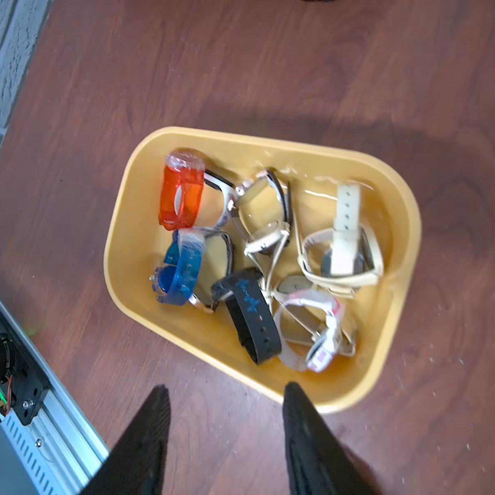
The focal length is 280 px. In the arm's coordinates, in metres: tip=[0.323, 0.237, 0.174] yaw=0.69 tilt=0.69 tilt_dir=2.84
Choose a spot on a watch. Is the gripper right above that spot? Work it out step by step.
Watch: pixel (238, 291)
Where the gripper would land: (306, 327)
Offset right in the image ≈ -0.043 m
Offset up in the image ≈ 0.029 m
Image right, in the arm's axes = (cos(yaw), sin(yaw)) = (cos(0.69), sin(0.69)) = (0.771, 0.637)
Image up, in the arm's axes = (-sin(yaw), cos(yaw)) = (-0.637, 0.771)
Move = offset right · image right + offset up · image up = -0.043 · (0.771, 0.637) + 0.029 · (-0.637, 0.771) = (-0.052, -0.005) m
New position = tip + move = (0.323, 0.237) + (-0.052, -0.005) = (0.271, 0.232) m
Distance to move = √((-0.052)² + (-0.005)²) = 0.052 m
Lined up (within 0.02 m)? 0.052 ≥ 0.02, so no
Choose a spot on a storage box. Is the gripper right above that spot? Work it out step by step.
Storage box: pixel (312, 167)
Where the gripper would land: (306, 327)
Offset right in the image ≈ 0.011 m
Offset up in the image ≈ 0.117 m
Image right, in the arm's axes = (cos(yaw), sin(yaw)) = (cos(0.69), sin(0.69)) = (0.771, 0.637)
Image up, in the arm's axes = (-sin(yaw), cos(yaw)) = (-0.637, 0.771)
Move = offset right · image right + offset up · image up = 0.011 · (0.771, 0.637) + 0.117 · (-0.637, 0.771) = (-0.066, 0.097) m
New position = tip + move = (0.323, 0.237) + (-0.066, 0.097) = (0.257, 0.334) m
Distance to move = √((-0.066)² + 0.097²) = 0.117 m
Lined up (within 0.02 m)? 0.117 ≥ 0.02, so no
